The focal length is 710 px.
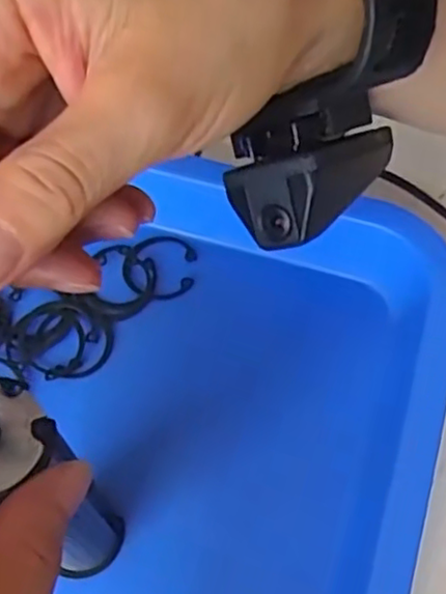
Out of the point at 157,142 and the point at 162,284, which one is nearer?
the point at 157,142

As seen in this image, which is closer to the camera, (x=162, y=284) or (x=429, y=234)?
(x=429, y=234)

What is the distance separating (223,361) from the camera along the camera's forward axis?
0.327 metres

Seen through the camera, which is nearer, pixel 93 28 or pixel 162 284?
pixel 93 28

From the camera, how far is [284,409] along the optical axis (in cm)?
32.1

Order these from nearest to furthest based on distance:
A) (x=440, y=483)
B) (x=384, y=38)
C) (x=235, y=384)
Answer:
1. (x=384, y=38)
2. (x=440, y=483)
3. (x=235, y=384)

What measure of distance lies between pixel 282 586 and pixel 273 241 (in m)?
0.157

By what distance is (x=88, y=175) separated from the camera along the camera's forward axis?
0.492 feet

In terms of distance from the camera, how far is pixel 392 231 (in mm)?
313

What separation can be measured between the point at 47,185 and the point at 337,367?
20.5 centimetres

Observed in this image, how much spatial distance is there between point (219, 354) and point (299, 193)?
128mm

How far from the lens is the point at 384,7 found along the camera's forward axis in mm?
196

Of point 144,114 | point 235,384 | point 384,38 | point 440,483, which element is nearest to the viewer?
point 144,114

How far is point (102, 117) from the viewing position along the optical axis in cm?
15.0

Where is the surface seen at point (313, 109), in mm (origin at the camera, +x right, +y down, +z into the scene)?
(27, -57, 219)

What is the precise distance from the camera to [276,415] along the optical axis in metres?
0.321

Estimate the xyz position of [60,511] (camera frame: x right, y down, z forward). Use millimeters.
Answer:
(-38, 51, 165)

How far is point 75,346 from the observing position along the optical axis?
1.057 feet

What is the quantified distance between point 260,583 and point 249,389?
83 millimetres

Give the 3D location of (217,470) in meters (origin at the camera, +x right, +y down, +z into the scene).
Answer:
(-0.003, 0.077, 0.314)

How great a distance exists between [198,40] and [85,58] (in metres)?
0.026

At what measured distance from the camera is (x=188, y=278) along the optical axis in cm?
34.0

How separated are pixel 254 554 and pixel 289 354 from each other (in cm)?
8.9
